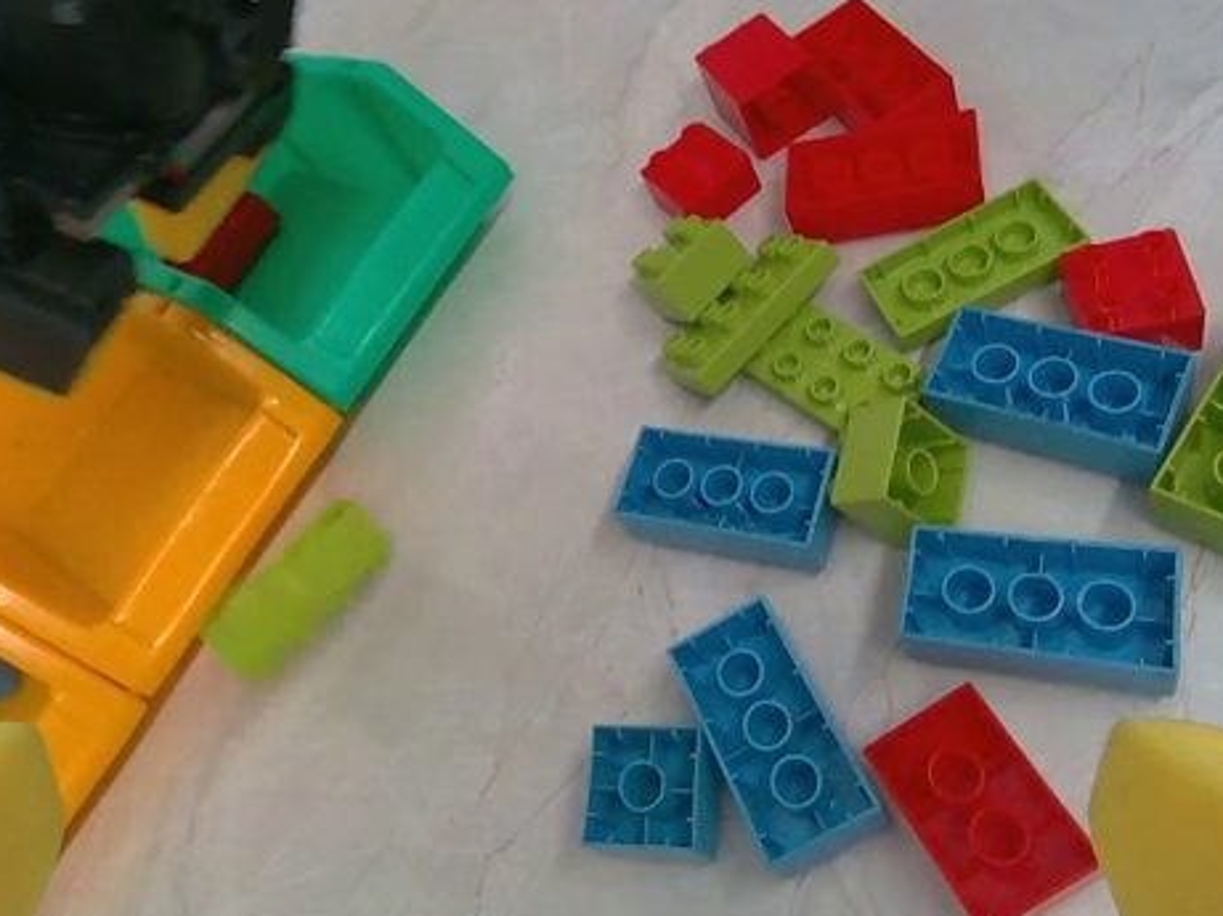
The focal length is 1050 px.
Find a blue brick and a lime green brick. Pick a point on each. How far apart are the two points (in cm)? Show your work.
Blue brick: at (797, 779), depth ~ 26.6 cm
Lime green brick: at (996, 250), depth ~ 33.1 cm
Gap across the image ~ 16.4 cm
Depth gap = 33.1 - 26.6 = 6.5 cm
Distance = sqrt(gap across the image**2 + depth gap**2) = sqrt(16.4**2 + 6.5**2) = 17.6 cm
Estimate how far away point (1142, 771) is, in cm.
8.6
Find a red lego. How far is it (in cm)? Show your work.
Position in the image: (990, 821)
Edge pixels: (923, 849), (1035, 773)
Apparent span = sqrt((1035 - 923)**2 + (849 - 773)**2) = 135 px
Physical span ~ 3.1 cm
Depth = focal length * physical span / apparent span = 1050 * 3.1 / 135 = 24.1 cm
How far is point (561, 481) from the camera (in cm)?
36.6
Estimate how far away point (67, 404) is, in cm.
48.1
